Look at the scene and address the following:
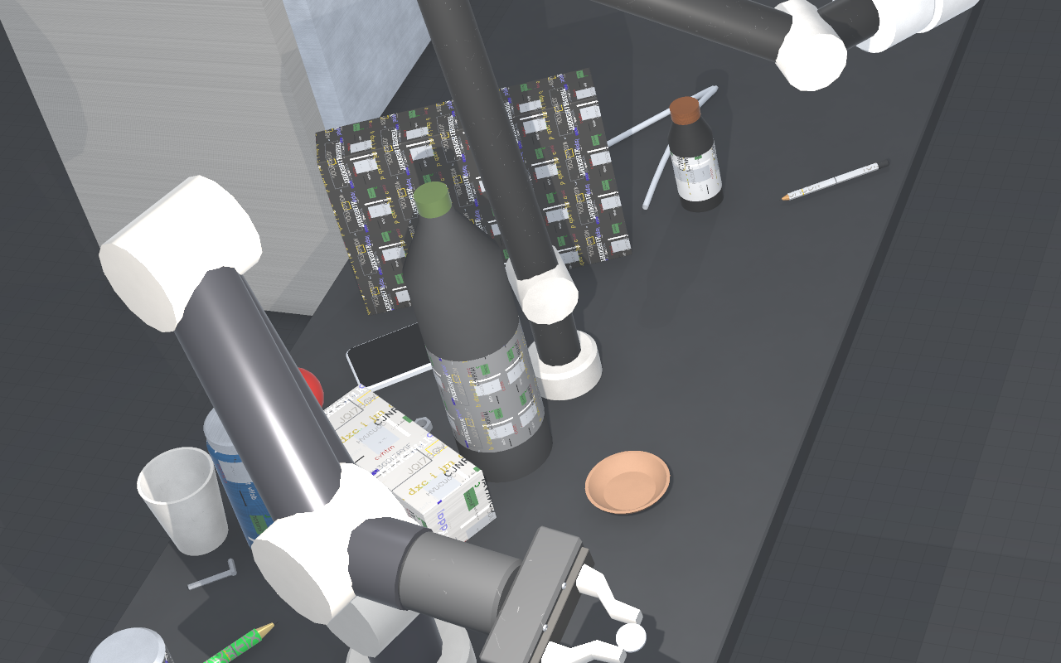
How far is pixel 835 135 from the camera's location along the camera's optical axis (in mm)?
2282

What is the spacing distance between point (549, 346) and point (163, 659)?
19.29 inches

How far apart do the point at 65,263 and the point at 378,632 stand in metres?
2.083

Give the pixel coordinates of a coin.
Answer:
[631,637]

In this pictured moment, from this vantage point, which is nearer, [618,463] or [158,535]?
[618,463]

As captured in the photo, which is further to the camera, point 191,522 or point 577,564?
point 191,522

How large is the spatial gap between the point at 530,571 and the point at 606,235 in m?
0.708

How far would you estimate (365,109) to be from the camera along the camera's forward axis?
3.729m

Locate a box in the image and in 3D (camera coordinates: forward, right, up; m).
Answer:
(438,150), at (2.093, -0.089, 0.176)

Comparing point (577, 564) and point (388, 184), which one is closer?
point (577, 564)

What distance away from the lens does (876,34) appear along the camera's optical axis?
1810 millimetres

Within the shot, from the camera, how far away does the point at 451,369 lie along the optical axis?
1.909 meters

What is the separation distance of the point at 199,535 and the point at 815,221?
69.4cm

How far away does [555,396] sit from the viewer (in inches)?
80.94

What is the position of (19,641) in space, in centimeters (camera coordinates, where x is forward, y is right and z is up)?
(301.2, -71.4, -43.3)

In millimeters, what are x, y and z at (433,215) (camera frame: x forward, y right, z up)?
(1825, -82, 99)

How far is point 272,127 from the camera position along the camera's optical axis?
3.143 meters

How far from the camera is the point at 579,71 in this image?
6.927ft

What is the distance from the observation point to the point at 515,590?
1527mm
